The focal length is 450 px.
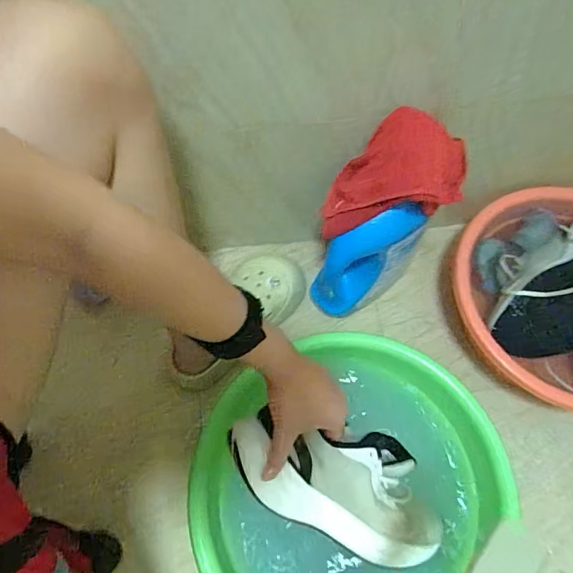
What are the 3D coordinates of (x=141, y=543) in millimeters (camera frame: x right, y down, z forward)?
(-192, 340, 600)

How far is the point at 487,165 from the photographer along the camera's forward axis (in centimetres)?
67.5

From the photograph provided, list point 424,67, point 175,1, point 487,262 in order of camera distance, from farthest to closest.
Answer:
1. point 487,262
2. point 424,67
3. point 175,1

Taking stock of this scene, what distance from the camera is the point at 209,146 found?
56.3 centimetres

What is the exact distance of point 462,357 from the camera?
706mm

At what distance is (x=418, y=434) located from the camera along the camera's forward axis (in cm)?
58.3

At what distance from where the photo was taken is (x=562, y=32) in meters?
0.477

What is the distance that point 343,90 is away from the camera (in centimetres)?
51.7

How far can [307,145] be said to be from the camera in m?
0.580

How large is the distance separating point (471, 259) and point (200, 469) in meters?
0.465

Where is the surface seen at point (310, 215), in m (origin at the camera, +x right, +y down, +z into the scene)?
(0.038, -0.113, 0.720)

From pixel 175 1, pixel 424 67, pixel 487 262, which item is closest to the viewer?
pixel 175 1

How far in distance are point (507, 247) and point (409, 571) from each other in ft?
1.488

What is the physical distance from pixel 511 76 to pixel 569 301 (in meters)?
0.292

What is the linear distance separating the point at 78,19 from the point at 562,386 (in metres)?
0.647

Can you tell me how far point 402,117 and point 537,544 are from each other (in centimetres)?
57.7

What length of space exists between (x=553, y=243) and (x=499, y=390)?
23.1 centimetres

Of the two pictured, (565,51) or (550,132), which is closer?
(565,51)

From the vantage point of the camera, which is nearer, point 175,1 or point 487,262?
point 175,1

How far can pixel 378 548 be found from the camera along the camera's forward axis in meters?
0.488

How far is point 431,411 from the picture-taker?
58.5 cm

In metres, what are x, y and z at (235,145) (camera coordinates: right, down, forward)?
(-0.063, -0.176, 0.568)
